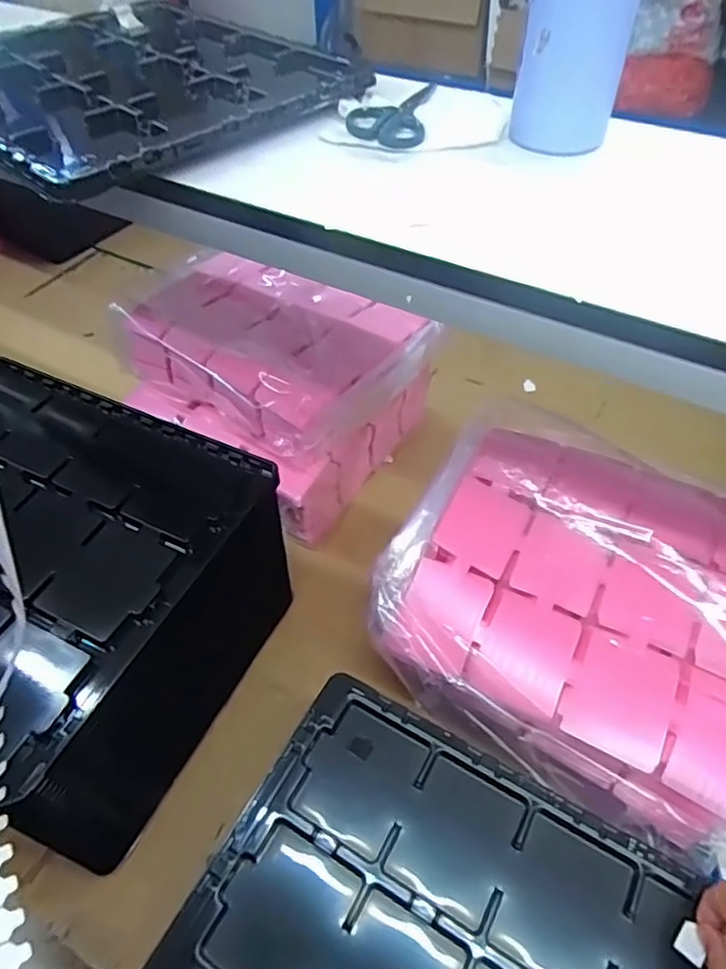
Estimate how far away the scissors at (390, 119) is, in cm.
55.6
